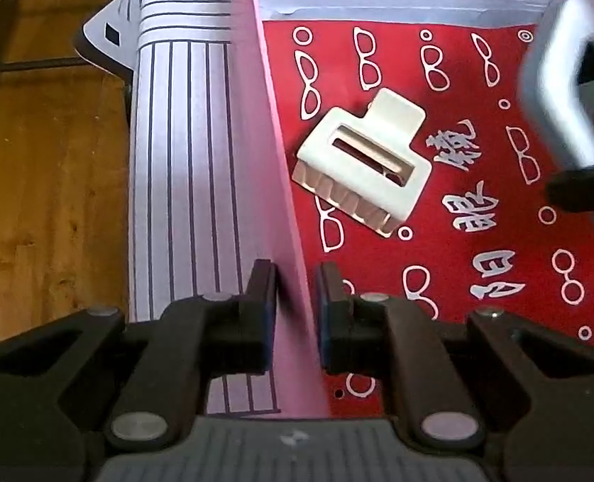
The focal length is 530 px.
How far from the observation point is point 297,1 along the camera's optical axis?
0.256 meters

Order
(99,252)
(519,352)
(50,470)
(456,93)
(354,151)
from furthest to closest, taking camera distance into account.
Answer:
(99,252) > (456,93) > (354,151) > (519,352) > (50,470)

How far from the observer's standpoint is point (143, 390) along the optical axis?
0.068 meters

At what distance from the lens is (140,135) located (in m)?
0.261

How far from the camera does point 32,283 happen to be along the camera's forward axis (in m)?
0.881

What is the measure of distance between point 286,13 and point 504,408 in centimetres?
24.3

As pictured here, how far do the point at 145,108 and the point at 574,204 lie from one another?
211 millimetres

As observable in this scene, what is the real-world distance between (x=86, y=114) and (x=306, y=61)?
0.881m

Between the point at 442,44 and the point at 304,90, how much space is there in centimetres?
9.0

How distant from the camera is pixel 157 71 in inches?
10.79

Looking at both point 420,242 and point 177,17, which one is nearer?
point 420,242

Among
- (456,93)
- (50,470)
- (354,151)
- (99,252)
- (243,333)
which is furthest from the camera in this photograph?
(99,252)

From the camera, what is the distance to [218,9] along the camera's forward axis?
0.292 meters

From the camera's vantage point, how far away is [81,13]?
3.582ft

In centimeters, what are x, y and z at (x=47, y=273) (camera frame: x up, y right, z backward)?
(-7.2, -45.1, -89.0)

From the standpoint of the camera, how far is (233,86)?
272 millimetres

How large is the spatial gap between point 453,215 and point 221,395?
132 millimetres

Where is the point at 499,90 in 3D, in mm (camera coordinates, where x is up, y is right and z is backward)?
(80, 113, -270)

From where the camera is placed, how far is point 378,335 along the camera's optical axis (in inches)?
3.86

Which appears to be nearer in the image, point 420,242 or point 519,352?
point 519,352

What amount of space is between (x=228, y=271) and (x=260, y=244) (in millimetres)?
19

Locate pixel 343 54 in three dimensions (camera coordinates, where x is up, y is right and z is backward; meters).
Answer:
(0.096, 0.025, -0.263)

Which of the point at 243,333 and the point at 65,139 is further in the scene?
the point at 65,139
